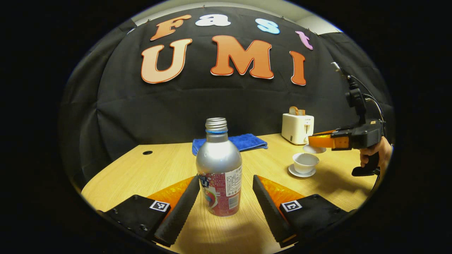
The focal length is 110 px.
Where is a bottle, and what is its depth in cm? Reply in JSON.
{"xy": [219, 168], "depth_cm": 11.6}
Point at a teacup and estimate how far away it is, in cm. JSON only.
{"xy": [305, 162], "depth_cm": 25.2}
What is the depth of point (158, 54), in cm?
39.8
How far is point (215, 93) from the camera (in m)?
0.53
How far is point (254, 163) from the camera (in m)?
0.35
